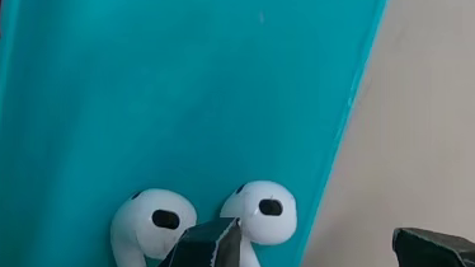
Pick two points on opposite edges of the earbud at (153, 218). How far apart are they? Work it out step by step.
Actual span ≈ 2.0 cm
Edge pixels: (116, 262), (176, 193)
Span in the image = √((176 − 116)² + (262 − 193)²) = 91 px
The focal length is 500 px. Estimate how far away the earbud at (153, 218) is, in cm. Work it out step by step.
Distance = focal length × actual span / span in the image = 500 × 2.0 / 91 = 11.0 cm
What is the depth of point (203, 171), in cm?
11.7
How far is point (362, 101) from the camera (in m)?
0.126
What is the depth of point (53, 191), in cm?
10.2
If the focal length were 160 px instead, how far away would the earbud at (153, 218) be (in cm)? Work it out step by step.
Distance = focal length × actual span / span in the image = 160 × 2.0 / 91 = 3.5 cm
